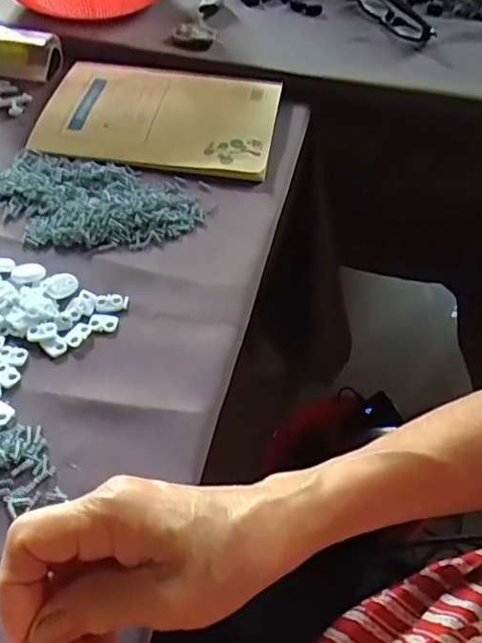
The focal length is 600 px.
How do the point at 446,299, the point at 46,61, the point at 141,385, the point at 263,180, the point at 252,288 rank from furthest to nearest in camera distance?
1. the point at 446,299
2. the point at 46,61
3. the point at 263,180
4. the point at 252,288
5. the point at 141,385

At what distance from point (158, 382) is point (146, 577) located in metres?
0.16

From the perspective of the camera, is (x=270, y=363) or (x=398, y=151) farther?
(x=270, y=363)

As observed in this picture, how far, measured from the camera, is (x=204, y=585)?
237mm

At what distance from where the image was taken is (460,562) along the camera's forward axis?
38.8 centimetres

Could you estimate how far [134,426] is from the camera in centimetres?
36.2

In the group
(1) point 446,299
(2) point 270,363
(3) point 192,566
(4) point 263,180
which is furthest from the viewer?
(2) point 270,363

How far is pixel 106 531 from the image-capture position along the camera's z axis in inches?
9.26

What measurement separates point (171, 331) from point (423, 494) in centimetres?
19.6

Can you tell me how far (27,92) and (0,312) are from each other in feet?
0.94

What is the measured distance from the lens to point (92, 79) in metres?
0.59

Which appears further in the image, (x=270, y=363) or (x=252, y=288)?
(x=270, y=363)

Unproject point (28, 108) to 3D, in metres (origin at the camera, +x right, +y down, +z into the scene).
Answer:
(-0.200, -0.202, 0.578)

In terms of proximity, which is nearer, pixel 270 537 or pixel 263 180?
pixel 270 537

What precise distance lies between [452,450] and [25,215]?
0.36 metres

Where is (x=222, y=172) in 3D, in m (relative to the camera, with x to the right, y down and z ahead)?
(-0.015, -0.127, 0.513)

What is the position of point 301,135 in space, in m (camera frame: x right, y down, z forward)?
(0.057, -0.174, 0.559)

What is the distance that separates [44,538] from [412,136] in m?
0.53

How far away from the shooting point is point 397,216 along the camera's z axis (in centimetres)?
73.4

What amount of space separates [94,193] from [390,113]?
30.2cm

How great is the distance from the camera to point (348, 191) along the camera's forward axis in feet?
2.35

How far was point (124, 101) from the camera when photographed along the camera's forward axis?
57.1 cm

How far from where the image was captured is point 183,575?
0.23m
